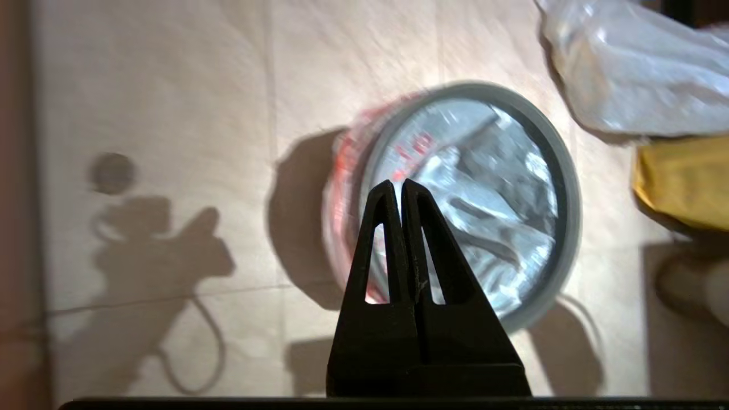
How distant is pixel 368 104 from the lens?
2.096 feet

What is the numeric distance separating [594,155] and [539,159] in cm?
45.8

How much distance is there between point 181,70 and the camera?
555 mm

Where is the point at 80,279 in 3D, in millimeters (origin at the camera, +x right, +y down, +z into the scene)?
(-388, 93, 502)

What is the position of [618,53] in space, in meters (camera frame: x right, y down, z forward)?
(0.449, -0.279, 0.647)

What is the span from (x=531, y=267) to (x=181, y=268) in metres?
0.471

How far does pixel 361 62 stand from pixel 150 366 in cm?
57.6

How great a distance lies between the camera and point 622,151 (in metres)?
0.794

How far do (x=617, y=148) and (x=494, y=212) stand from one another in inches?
20.65

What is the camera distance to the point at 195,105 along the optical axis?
558 mm

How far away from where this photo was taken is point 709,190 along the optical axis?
68.9 cm

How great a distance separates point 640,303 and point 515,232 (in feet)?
1.927

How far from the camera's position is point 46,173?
1.601 feet

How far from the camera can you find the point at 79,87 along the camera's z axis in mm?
514

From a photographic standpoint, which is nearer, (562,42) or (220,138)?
(220,138)

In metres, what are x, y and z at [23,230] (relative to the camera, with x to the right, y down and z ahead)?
(-0.401, 0.023, 0.432)

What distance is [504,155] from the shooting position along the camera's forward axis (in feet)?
1.406

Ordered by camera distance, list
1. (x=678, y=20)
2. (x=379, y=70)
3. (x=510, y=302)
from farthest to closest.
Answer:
(x=678, y=20) > (x=379, y=70) > (x=510, y=302)

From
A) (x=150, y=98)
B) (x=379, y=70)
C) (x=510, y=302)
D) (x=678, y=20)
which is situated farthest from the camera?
(x=678, y=20)

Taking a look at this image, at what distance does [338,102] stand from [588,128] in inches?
20.92

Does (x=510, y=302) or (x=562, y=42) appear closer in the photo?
(x=510, y=302)

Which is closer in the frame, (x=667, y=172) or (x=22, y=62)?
(x=22, y=62)

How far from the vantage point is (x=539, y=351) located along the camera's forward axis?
712mm
